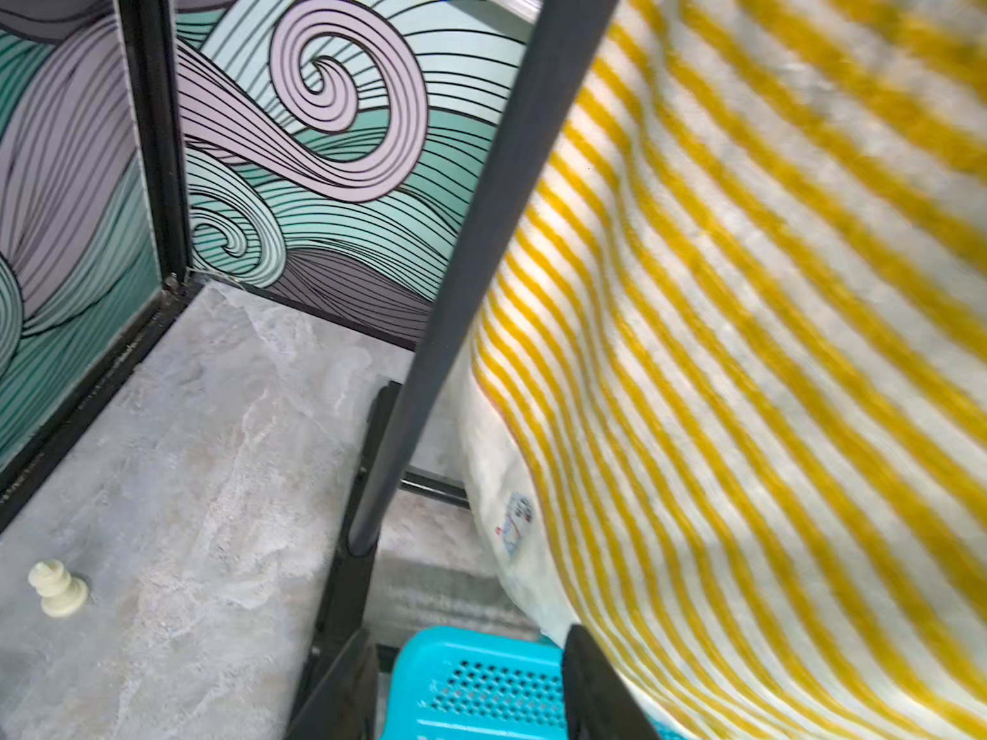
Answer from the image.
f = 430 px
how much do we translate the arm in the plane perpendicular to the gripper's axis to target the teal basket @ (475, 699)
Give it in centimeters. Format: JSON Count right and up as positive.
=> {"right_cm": 0.4, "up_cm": -27.1}
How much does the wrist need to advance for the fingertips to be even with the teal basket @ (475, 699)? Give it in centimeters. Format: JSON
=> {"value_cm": 14.4}
